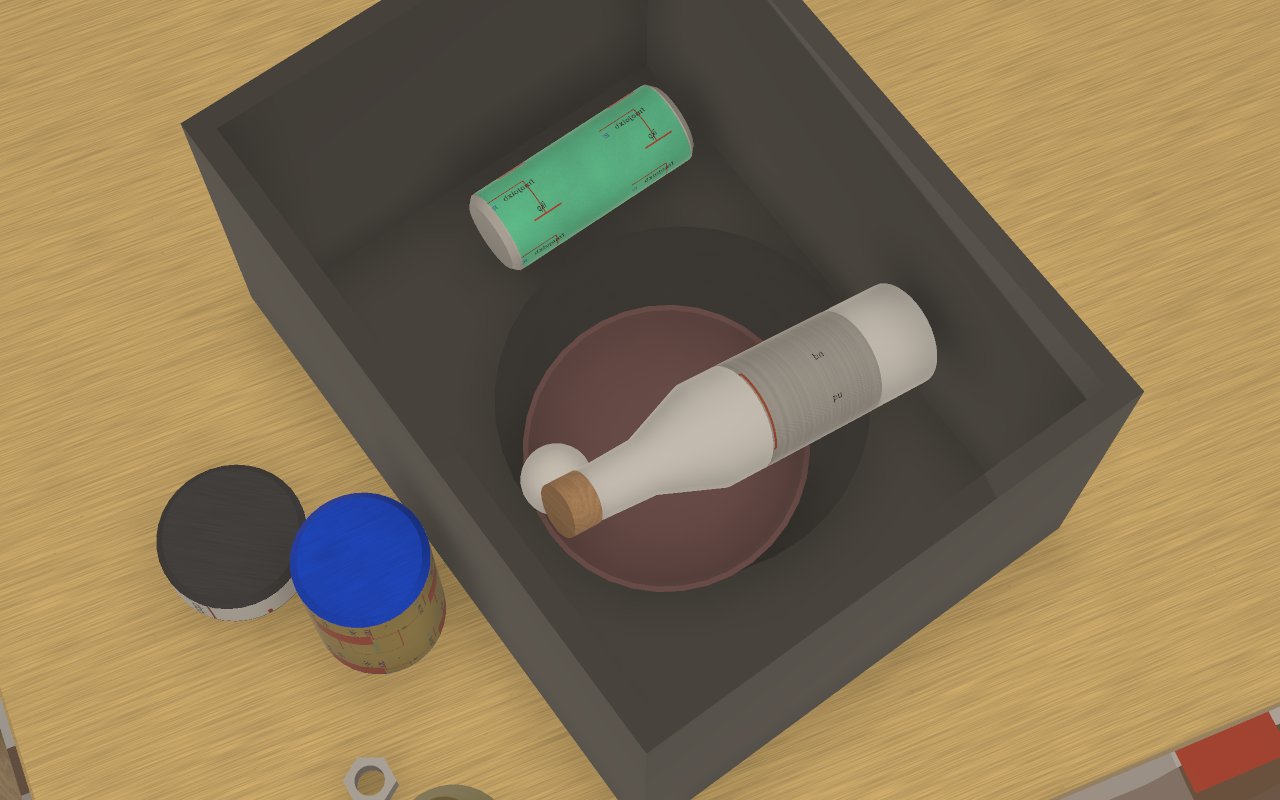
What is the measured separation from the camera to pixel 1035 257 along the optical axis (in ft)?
4.293

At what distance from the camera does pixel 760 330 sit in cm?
128.0

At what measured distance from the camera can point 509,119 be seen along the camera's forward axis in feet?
4.237

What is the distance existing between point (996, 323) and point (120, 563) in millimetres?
517

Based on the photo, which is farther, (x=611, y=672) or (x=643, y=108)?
(x=643, y=108)

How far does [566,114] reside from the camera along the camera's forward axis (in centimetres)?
133.6

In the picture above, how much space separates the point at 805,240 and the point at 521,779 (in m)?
0.362

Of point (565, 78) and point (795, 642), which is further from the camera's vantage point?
point (565, 78)

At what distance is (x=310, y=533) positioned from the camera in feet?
3.702

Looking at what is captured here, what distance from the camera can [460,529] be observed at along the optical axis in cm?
108.2

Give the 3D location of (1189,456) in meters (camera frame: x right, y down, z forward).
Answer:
(0.324, 0.033, 1.263)

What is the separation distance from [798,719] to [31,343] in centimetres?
50.7

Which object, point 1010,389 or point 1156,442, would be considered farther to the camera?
point 1156,442

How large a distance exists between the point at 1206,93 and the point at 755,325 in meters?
0.330

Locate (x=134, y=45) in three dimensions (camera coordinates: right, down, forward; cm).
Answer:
(-32.0, -22.4, 135.8)

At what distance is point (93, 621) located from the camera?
4.015 feet

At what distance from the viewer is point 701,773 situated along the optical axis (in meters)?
1.135
